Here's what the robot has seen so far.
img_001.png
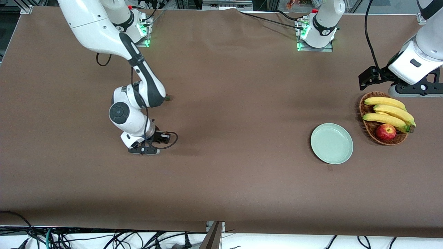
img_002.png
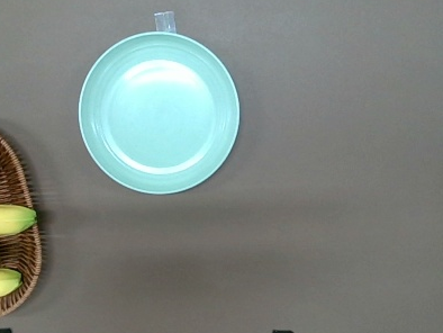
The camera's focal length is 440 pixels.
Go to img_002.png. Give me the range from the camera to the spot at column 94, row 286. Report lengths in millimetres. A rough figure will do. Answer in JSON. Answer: {"value_mm": 579}
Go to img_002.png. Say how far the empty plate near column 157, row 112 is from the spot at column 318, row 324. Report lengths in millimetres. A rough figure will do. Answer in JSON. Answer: {"value_mm": 353}
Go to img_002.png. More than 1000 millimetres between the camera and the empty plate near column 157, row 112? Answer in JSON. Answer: {"value": false}
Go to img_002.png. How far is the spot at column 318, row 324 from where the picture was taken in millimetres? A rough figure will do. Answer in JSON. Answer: {"value_mm": 597}
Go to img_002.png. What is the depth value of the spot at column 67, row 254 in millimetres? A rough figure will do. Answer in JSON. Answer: {"value_mm": 572}
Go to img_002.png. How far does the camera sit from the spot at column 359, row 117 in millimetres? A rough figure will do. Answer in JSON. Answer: {"value_mm": 565}
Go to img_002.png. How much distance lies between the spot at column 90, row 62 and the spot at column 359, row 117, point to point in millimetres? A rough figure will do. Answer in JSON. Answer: {"value_mm": 345}
